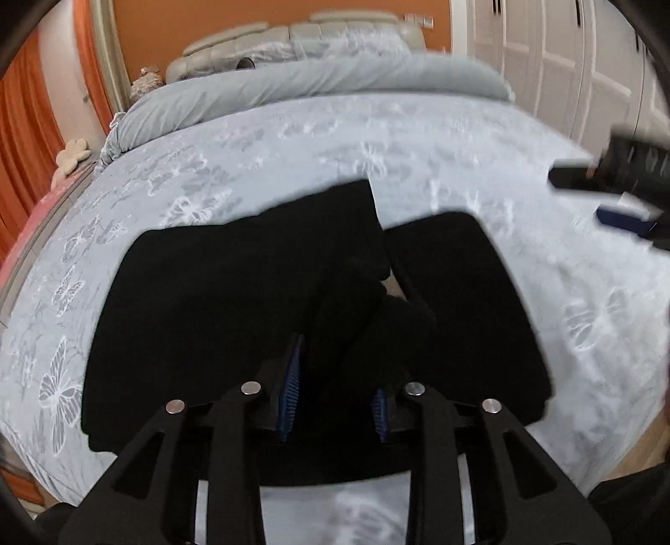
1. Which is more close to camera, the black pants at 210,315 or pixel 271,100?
black pants at 210,315
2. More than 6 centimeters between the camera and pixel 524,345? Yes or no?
Yes
